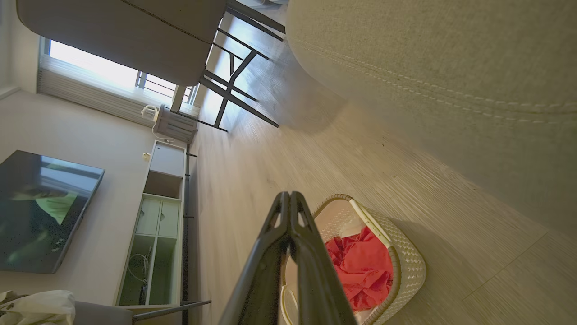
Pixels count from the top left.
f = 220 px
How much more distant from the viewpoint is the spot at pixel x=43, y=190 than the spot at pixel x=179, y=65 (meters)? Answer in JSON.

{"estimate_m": 1.01}

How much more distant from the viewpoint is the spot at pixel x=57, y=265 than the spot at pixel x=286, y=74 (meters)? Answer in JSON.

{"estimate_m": 0.33}

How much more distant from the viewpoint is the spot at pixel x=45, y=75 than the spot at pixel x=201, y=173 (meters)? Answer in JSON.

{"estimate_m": 0.46}

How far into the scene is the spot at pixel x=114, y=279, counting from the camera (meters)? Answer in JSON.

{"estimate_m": 1.66}

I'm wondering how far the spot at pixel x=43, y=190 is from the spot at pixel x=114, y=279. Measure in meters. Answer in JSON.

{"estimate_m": 1.10}

